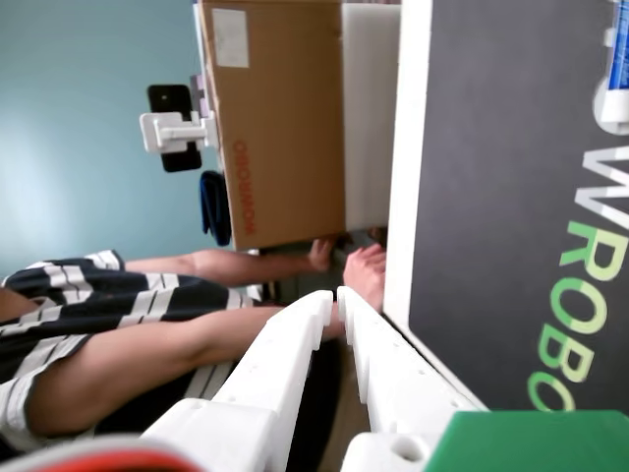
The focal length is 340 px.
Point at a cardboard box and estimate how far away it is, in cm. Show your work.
Location: (273, 51)
Edge pixels: (220, 124), (342, 121)
Size in pixels = sqrt((342 - 220)^2 + (124 - 121)^2) = 122 px
Physical size: about 26.3 cm
Depth = focal length * physical size / size in pixels = 340 * 26.3 / 122 = 73.3 cm
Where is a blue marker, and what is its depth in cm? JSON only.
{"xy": [616, 97], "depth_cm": 18.4}
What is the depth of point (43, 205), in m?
2.325
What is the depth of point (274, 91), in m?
0.706
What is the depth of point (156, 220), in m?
2.537
